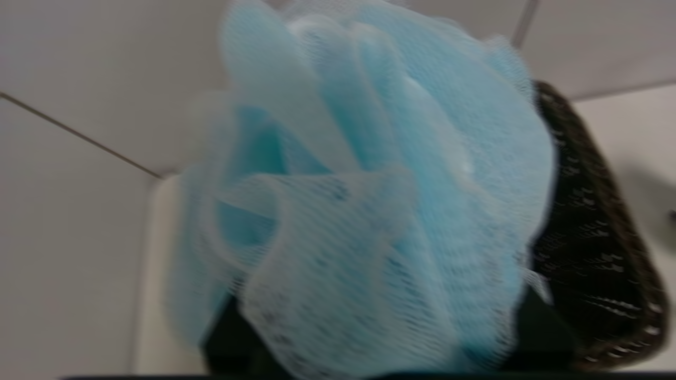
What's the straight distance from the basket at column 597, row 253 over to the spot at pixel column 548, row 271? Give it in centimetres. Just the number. 5.5
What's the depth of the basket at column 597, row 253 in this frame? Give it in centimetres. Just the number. 23.0
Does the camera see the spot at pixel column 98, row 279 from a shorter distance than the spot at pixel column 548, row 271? Nope.
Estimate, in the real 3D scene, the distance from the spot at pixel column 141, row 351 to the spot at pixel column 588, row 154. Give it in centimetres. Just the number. 44.6
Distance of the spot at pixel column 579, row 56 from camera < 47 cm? Yep.
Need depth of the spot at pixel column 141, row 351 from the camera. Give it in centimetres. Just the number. 35.9
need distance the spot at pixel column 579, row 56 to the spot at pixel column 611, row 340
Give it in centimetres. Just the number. 22.8
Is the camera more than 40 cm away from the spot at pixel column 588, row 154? Nope.
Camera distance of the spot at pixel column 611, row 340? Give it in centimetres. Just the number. 20.0
